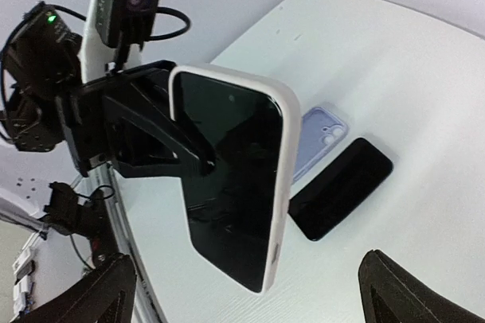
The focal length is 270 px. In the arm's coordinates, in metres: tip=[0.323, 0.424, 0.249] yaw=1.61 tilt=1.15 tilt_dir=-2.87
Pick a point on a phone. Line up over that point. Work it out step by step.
Phone: at (247, 115)
Where the gripper would land: (345, 287)
Error right in the image ≈ 0.008 m (measured in the arm's xy plane; from this camera angle, the point appears left of the landing spot)
Error up in the image ≈ 0.062 m
Image right, in the arm's axes = (cos(yaw), sin(yaw)) = (cos(1.61), sin(1.61)) = (-0.039, 0.999)
Image up, in the arm's axes = (-sin(yaw), cos(yaw)) = (-0.999, -0.039)
Move = error right × image right + error up × image up = 0.008 × (-0.039, 0.999) + 0.062 × (-0.999, -0.039) = (-0.062, 0.006) m
New position = tip + move = (0.323, 0.424) + (-0.062, 0.006) = (0.261, 0.430) m
Distance to move = √((-0.062)² + 0.006²) = 0.062 m
Lined up before the move (within 0.02 m)? 0.062 ≥ 0.02, so no
